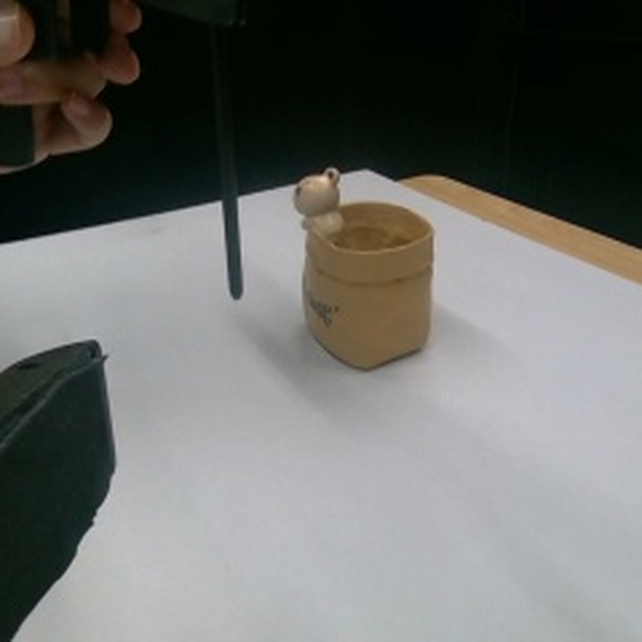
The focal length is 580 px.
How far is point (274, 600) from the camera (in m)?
0.219
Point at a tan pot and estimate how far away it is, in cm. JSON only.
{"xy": [367, 268], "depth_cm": 30.8}
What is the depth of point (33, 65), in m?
0.228
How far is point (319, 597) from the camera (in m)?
0.219
